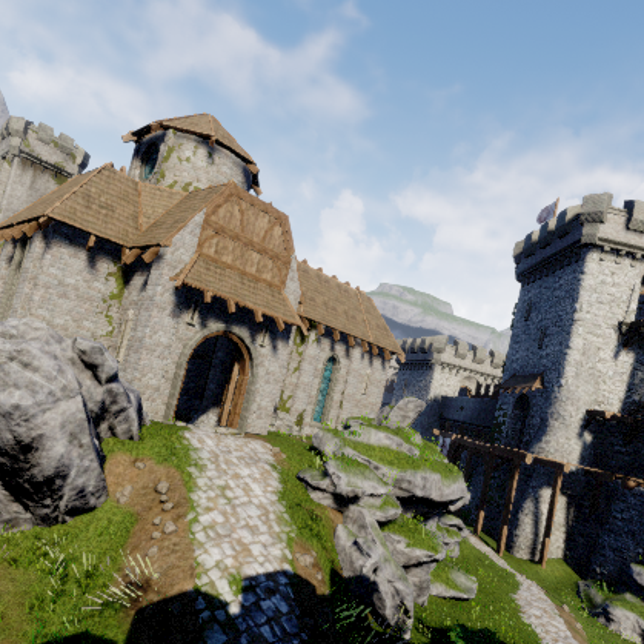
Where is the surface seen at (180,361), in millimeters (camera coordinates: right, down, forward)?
(-5043, 1457, 17230)

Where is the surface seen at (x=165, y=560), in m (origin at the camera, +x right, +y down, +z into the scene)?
(-3.53, 5.36, 10.58)

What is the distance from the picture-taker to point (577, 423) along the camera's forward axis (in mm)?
30282

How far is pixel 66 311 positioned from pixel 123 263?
2.65m

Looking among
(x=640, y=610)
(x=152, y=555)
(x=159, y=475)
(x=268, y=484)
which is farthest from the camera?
(x=640, y=610)

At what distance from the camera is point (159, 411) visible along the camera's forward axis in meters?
16.9

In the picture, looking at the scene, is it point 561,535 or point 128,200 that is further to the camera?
point 561,535

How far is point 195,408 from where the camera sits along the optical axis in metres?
27.2

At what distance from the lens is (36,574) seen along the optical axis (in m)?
10.8

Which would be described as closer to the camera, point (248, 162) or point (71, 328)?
point (71, 328)

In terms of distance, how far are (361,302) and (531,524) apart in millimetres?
16573

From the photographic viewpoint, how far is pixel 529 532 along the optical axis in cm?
2845

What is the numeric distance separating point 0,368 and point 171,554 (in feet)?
18.7

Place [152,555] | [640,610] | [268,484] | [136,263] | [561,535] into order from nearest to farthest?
[152,555] → [268,484] → [136,263] → [640,610] → [561,535]

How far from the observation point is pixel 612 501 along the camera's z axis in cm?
2751

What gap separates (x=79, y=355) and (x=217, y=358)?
972 centimetres

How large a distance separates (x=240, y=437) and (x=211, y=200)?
900cm

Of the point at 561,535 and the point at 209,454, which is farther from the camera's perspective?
the point at 561,535

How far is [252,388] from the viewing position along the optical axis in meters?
19.6

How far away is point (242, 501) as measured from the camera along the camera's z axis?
13178 millimetres

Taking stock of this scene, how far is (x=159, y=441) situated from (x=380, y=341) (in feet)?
58.7

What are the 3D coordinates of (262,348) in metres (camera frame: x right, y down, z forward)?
(-2.50, 1.12, 20.12)

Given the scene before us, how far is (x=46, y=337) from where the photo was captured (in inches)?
508
